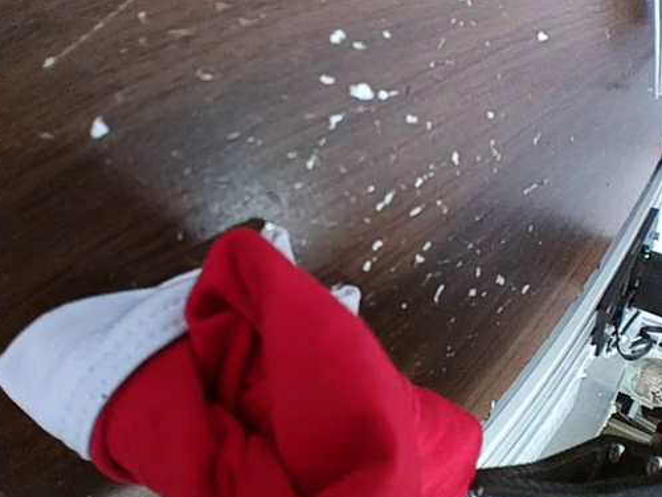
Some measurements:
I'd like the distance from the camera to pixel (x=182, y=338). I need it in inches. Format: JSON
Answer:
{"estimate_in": 3.0}
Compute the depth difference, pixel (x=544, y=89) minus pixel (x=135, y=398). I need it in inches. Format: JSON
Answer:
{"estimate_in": 3.8}
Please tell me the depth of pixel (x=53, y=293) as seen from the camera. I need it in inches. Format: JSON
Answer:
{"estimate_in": 2.7}
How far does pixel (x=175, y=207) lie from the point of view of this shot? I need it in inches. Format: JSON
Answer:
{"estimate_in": 3.2}
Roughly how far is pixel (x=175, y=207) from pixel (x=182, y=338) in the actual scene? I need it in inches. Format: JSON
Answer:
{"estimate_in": 1.0}
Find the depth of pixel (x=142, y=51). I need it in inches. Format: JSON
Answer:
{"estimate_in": 2.6}
